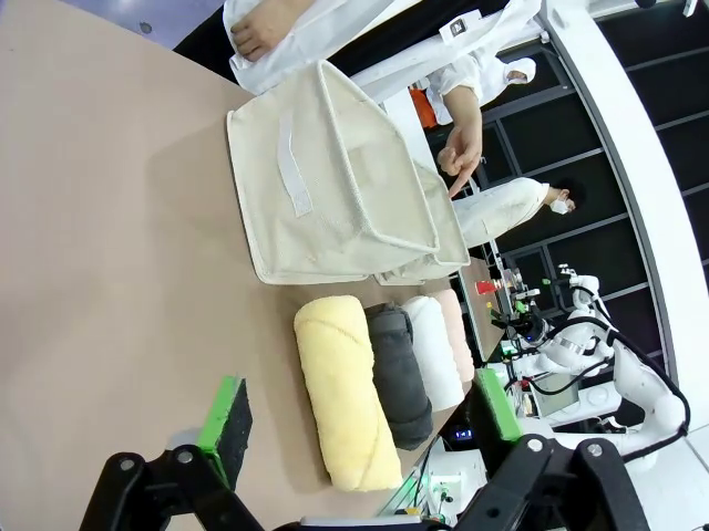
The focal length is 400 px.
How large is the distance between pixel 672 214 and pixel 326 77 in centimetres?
442.2

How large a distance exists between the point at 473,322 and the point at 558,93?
306.3cm

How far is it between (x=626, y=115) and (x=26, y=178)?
183.64 inches

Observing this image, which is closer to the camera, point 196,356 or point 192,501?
point 192,501

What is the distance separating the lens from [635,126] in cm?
329.0

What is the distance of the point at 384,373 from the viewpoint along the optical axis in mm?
527

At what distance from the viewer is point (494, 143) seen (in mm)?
4038

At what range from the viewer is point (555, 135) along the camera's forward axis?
12.349 ft

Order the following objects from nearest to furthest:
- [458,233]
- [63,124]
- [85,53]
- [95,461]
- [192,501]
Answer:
1. [192,501]
2. [95,461]
3. [63,124]
4. [85,53]
5. [458,233]

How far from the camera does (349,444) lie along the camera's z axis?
0.388 m

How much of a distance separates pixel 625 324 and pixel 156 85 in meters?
4.783

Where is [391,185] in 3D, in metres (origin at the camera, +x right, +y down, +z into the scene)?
(0.062, -0.142, 0.646)

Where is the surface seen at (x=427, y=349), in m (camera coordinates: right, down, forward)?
(0.128, 0.135, 0.686)

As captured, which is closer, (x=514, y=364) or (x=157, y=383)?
(x=157, y=383)

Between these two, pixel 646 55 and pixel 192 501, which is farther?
pixel 646 55

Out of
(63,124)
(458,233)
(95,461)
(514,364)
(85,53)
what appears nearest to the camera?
(95,461)

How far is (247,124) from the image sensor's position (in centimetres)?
43.1

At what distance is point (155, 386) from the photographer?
0.877ft

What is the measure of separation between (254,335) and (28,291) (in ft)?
0.739

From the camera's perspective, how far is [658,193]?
328.1cm

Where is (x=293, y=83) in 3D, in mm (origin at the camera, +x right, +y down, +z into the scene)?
(-67, -209, 408)

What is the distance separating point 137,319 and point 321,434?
232mm

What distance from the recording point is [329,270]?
1.511 ft
